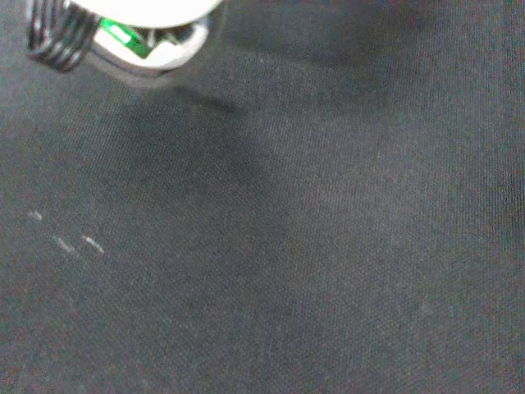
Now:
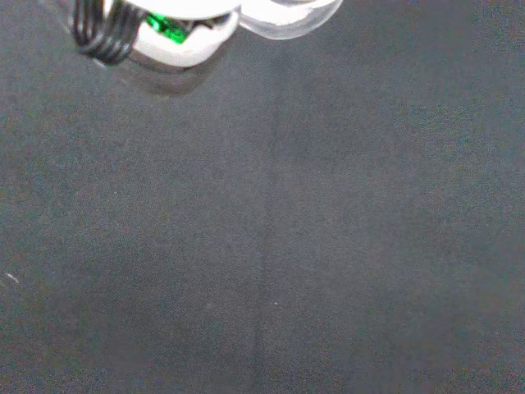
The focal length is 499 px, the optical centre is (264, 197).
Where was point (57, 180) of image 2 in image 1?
[164, 90]
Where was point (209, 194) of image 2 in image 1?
[403, 114]
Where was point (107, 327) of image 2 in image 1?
[246, 334]
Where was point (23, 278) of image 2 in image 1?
[111, 245]
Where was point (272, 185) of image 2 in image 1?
[510, 100]
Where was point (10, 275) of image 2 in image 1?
[91, 239]
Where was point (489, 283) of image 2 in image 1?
out of view
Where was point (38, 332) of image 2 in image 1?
[134, 338]
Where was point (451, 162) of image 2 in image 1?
out of view
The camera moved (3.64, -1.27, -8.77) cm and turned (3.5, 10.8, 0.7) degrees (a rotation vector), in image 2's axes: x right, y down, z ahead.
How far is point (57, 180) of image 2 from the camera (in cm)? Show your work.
Same point in image 1: (164, 90)
Lens distortion: small
Corrected for the turn = (164, 90) rotated by (-3.5, -10.8, -0.7) degrees = (62, 118)
Shift in y = 118 − 180 = -62 px
Pixels from centre = 118 − 197 = -79 px
Depth = (focal length × move down − pixels from centre × move ahead) / shift = (499 × (-1.27) − (-79) × (-8.77)) / (-62) = (-633.73 − 692.83) / (-62) = -1326.56 / (-62) = 21.4 cm
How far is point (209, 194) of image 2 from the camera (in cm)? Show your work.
Same point in image 1: (403, 114)
Lens distortion: small
Corrected for the turn = (403, 114) rotated by (-3.5, -10.8, -0.7) degrees = (304, 146)
Shift in x = 304 − 209 = 95 px
Pixels from centre = 304 − 264 = 40 px
Depth = (focal length × move right − pixels from centre × move ahead) / shift = (499 × 3.64 − 40 × (-8.77)) / 95 = (1816.36 − (-350.8)) / 95 = 2167.16 / 95 = 22.8 cm
